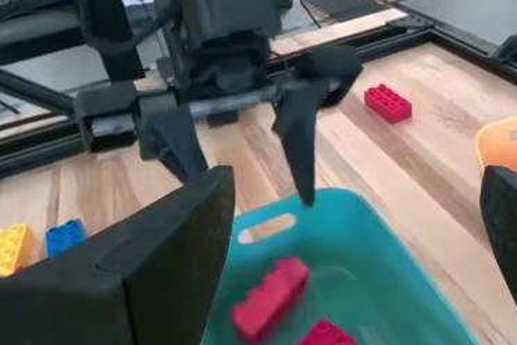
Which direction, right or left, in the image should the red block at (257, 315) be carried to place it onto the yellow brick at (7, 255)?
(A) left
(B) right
(A) left
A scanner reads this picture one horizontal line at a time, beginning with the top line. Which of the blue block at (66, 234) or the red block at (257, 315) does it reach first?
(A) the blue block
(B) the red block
(A) the blue block
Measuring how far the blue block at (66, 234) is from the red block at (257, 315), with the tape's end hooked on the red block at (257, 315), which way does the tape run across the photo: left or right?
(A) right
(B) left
(B) left
